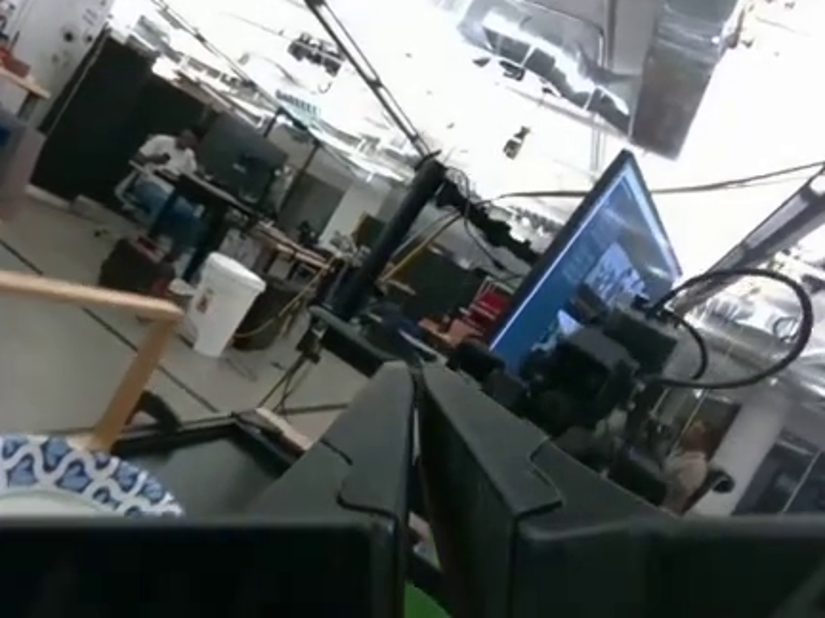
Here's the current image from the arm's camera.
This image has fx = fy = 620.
State whether the bowl at pixel 6,475 appears left or right of the gripper.

left

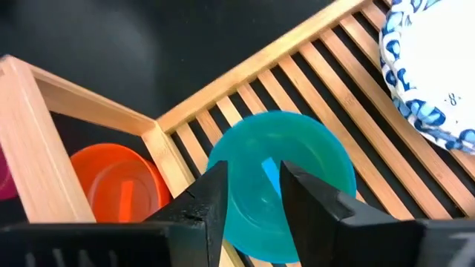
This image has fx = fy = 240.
State whether the bowl at pixel 276,136 appears left or right of the gripper.

right

